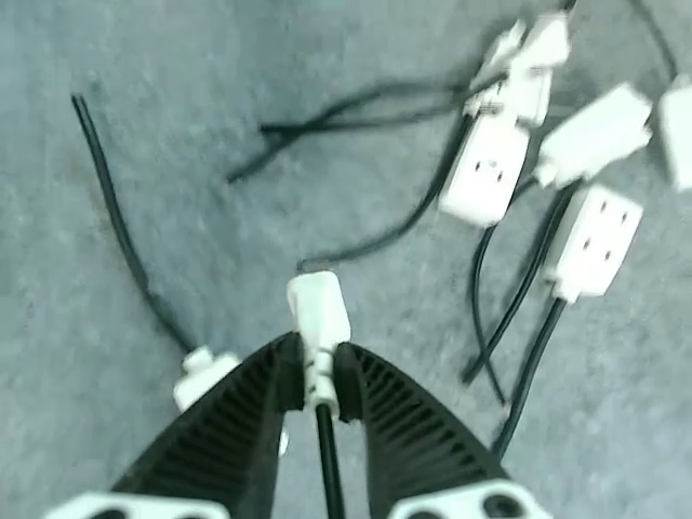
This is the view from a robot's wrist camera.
I want to know how far the grey desk at [162, 65] is from the camera. Answer in a sentence.
=> The camera sees the grey desk at [162, 65] at a depth of 23.5 centimetres.
What's the distance from my viewpoint to the surface at [437, 350]? Answer in a sentence.
=> The z-distance from the camera to the surface at [437, 350] is 23.4 centimetres.
Please tell me the depth of the surface at [82, 209] as seen from the camera. Answer in a sentence.
=> From the viewpoint of this photo, the surface at [82, 209] is 22.1 centimetres away.
What's the length of the vector from the grey desk at [162, 65] to the surface at [289, 94]? Answer in a sentence.
=> A string stretched from the grey desk at [162, 65] to the surface at [289, 94] would measure 6.1 centimetres.
Distance from the surface at [522, 350] to the surface at [36, 48]? Answer in a sentence.
=> The vector from the surface at [36, 48] to the surface at [522, 350] has a length of 27.3 centimetres.
